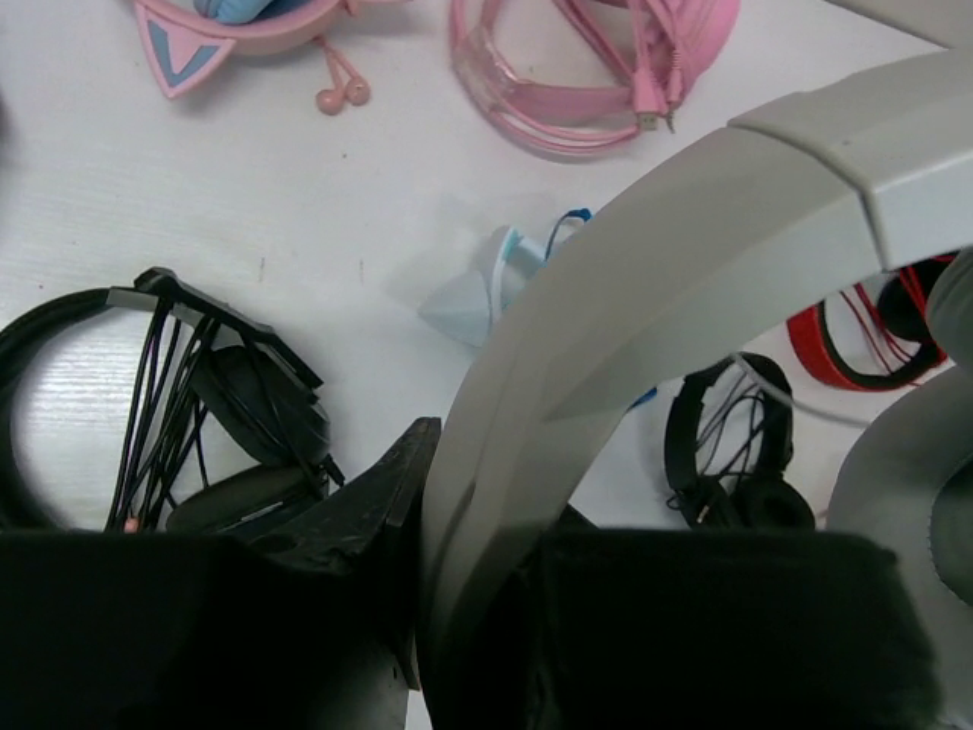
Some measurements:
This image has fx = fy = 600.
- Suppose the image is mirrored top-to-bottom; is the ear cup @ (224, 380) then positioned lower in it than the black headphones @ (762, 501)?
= yes
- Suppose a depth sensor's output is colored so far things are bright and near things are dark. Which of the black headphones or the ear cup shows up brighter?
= the black headphones
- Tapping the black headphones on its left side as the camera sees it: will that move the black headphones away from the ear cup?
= yes
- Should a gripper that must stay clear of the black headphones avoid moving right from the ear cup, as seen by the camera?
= yes
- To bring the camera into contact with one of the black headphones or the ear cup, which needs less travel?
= the ear cup
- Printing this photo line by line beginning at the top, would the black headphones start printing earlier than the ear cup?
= no
